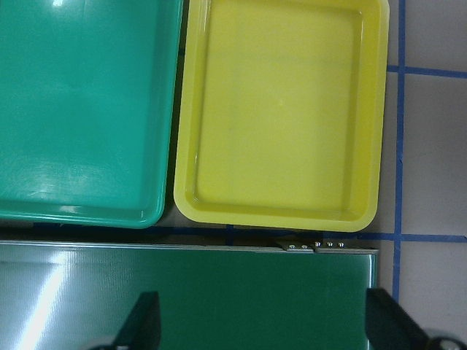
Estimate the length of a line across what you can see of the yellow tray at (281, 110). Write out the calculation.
Real size ≈ 26.3 cm
Edges: (180, 104), (382, 117)
Size in pixels = √((382 - 180)² + (117 - 104)²) = 202 px
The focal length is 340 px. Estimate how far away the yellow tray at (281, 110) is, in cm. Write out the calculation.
Depth = focal length × real size / size in pixels = 340 × 26.3 / 202 = 44.3 cm
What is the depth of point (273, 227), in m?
0.428
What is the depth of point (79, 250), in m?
0.369
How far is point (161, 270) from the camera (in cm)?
37.7
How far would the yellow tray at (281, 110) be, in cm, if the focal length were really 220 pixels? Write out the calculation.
Depth = focal length × real size / size in pixels = 220 × 26.3 / 202 = 28.6 cm
